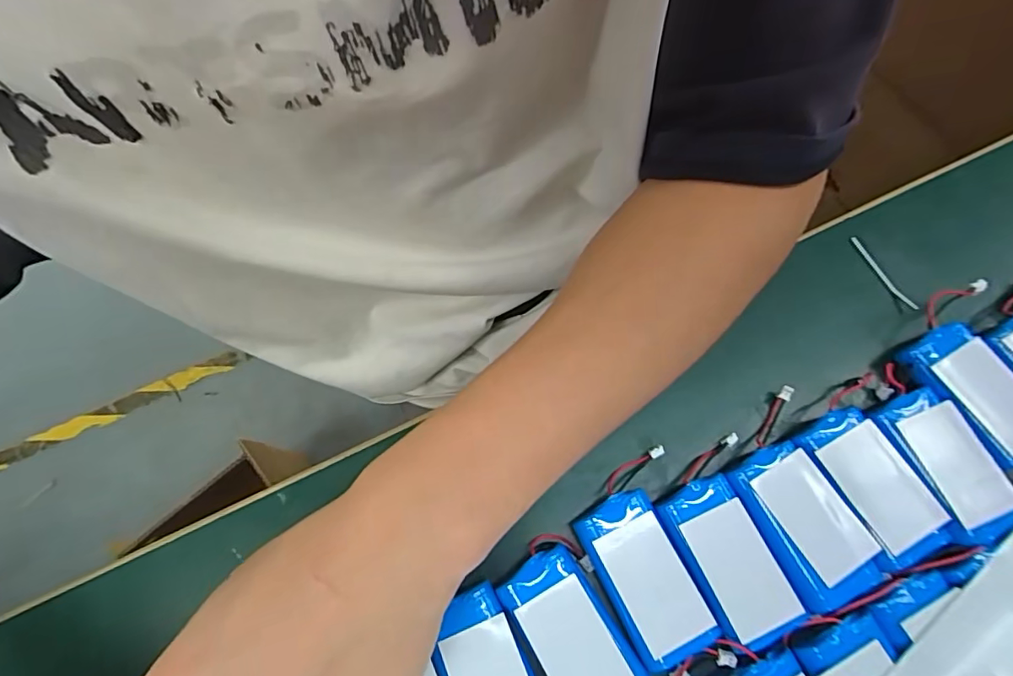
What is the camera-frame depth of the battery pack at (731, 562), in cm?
22.6
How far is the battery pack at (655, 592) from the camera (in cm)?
22.8
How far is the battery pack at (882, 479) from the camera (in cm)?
23.4
